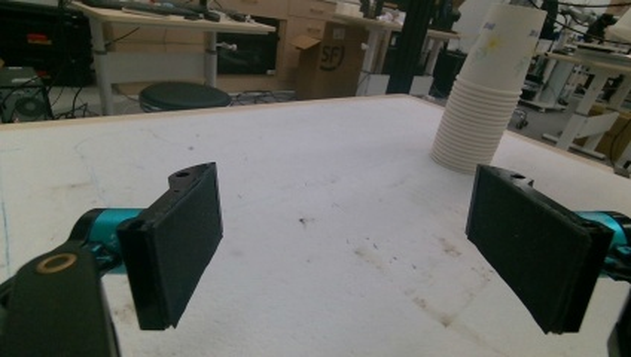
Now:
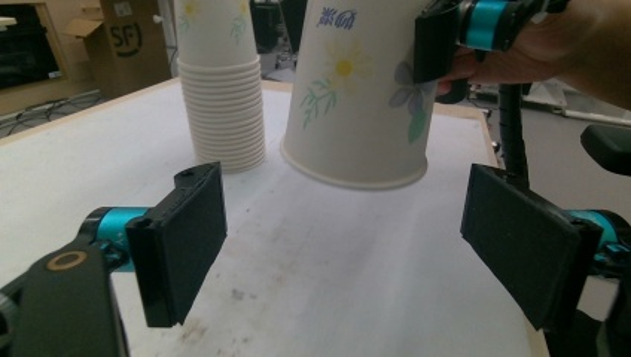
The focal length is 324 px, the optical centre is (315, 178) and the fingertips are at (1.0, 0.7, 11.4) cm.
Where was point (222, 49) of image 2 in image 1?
[501, 77]
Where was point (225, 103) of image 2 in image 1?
[483, 116]
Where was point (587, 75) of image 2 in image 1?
out of view
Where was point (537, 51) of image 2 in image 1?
out of view
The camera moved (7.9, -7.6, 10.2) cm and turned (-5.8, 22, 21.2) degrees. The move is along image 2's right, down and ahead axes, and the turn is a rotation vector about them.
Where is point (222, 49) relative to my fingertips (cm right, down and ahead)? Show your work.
Match in image 1: (501, 77)
Lens distortion: small
With the camera's turn undone = (501, 77) rotated by (5.8, -22, -21.2) degrees = (317, 18)
Parallax in x = 317 - 222 = 95 px
Pixels from centre = 317 - 315 = 2 px
Depth = (focal length * move right - pixels from centre * move ahead) / parallax = (324 * 7.9 - 2 * 10.2) / 95 = (2559.6 - 20.4) / 95 = 2539.2 / 95 = 26.7 cm
Right of the camera = (x - centre x) * depth / focal length = (222 - 315) * 26.7 / 324 = -7.7 cm
Down from the camera = (y - centre y) * depth / focal length = (49 - 178) * 26.7 / 324 = -10.6 cm
Offset = (right, down, depth) - fingertips = (-7.7, -10.6, 26.7) - (1.0, 0.7, 11.4) = (-8.7, -11.3, 15.3) cm
Is that point where the fingertips would close? no
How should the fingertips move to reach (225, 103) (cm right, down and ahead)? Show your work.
Match in image 1: (483, 116)
Lens distortion: small
With the camera's turn undone = (483, 116) rotated by (5.8, -22, -21.2) degrees = (315, 58)
Parallax in x = 315 - 225 = 90 px
Pixels from centre = 315 - 315 = 0 px
Depth = (focal length * move right - pixels from centre * move ahead) / parallax = (324 * 7.9 - 0 * 10.2) / 90 = (2559.6 - 0) / 90 = 2559.6 / 90 = 28.4 cm
Right of the camera = (x - centre x) * depth / focal length = (225 - 315) * 28.4 / 324 = -7.9 cm
Down from the camera = (y - centre y) * depth / focal length = (103 - 178) * 28.4 / 324 = -6.6 cm
Offset = (right, down, depth) - fingertips = (-7.9, -6.6, 28.4) - (1.0, 0.7, 11.4) = (-8.9, -7.3, 17.0) cm
Is that point where the fingertips would close? no
